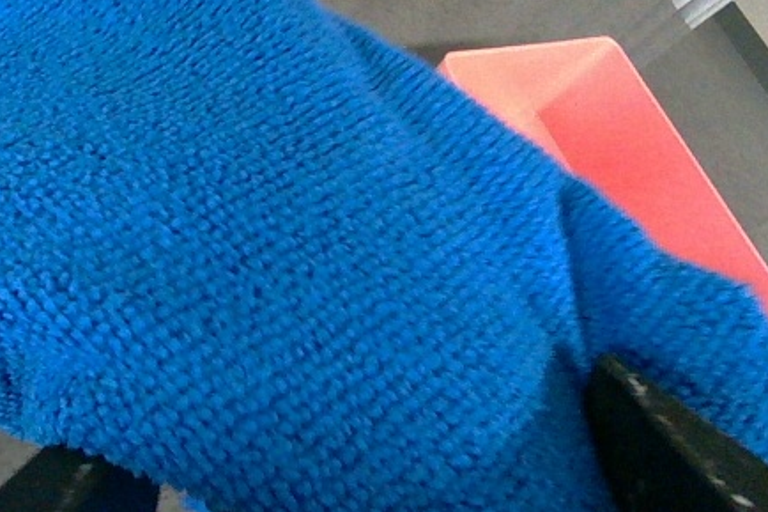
To center on the bright blue fluffy towel at (98, 195), the arm must translate left.
